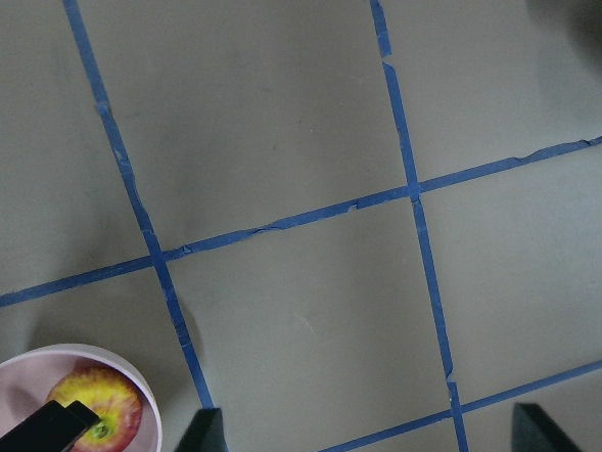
<question>What is the current distance between the fingertips and the apple? Round it.</question>
<answer>30 centimeters.</answer>
<question>What's the depth of the pink bowl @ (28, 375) in this frame? Round it.</question>
<answer>41 centimeters.</answer>
<question>What lateral offset do the fingertips have to make up to be aligned with the pink bowl? Round it.</question>
<answer>Left by 28 centimeters.</answer>
